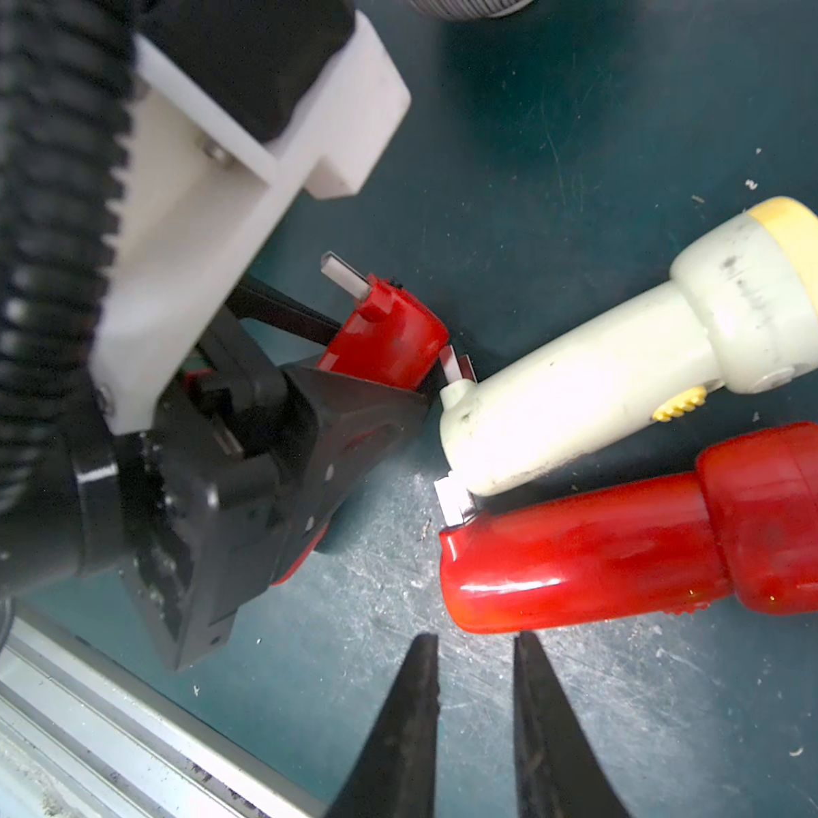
Fingertips to the red flashlight located at (759, 529), what's the distance?
a) 11.8 cm
b) 7.9 cm
b
